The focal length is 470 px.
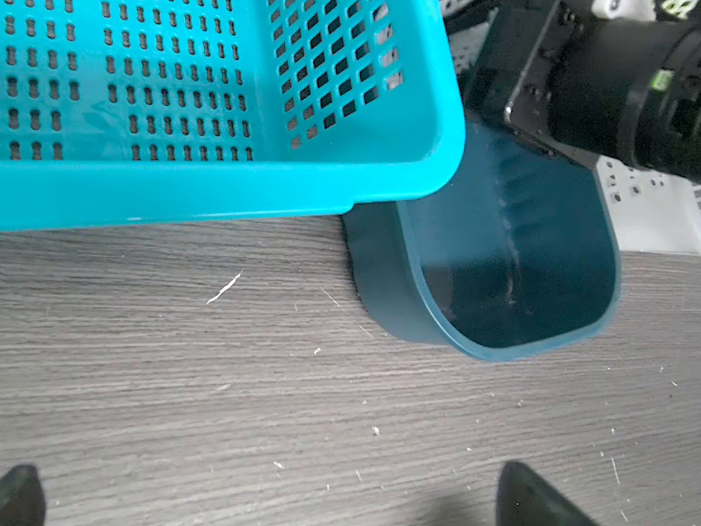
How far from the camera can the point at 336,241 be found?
0.281 meters

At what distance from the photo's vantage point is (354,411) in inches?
10.51

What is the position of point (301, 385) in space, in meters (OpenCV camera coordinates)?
(-0.028, 0.061, 0.251)

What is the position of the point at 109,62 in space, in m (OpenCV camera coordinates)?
(-0.125, -0.098, 0.216)

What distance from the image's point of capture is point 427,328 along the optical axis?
9.19 inches

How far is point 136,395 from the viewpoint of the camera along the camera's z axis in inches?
7.91

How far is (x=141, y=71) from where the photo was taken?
8.78 inches

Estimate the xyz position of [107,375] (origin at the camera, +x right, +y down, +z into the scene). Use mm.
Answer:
(-109, 48, 195)

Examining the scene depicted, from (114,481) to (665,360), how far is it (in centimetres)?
44.0

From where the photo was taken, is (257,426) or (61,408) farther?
(257,426)

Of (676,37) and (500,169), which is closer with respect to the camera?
(676,37)

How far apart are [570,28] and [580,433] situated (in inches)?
10.39

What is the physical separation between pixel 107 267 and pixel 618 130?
0.228 metres

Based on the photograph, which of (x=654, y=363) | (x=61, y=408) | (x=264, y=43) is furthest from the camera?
(x=654, y=363)

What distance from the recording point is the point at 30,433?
0.572ft

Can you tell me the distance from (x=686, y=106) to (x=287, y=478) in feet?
0.730

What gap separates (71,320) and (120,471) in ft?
0.215

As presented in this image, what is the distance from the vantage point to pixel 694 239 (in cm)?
29.2

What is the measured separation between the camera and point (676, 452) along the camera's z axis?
1.411ft

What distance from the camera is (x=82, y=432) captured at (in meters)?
0.186

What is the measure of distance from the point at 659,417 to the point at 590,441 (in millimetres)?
90

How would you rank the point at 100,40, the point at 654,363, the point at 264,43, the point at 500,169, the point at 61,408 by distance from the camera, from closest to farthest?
the point at 61,408
the point at 100,40
the point at 264,43
the point at 500,169
the point at 654,363

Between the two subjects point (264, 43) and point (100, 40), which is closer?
point (100, 40)
